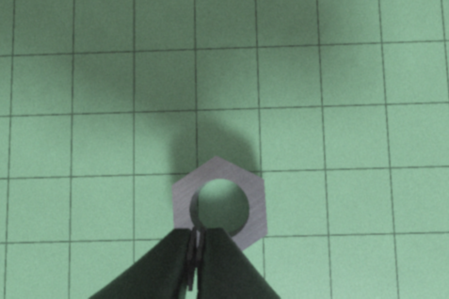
Q: Give me the in-plane correction for aiming the gripper at the surface at (303, 5).
A: right by 4 cm, up by 6 cm
Q: Give me the in-plane correction for aiming the gripper at the surface at (35, 7).
A: left by 7 cm, up by 6 cm
Q: Along the approach direction, how far is the nut past the fingertips?
A: ~3 cm
Q: How far away does the surface at (303, 5) sit from the point where this was shot?
A: ~17 cm
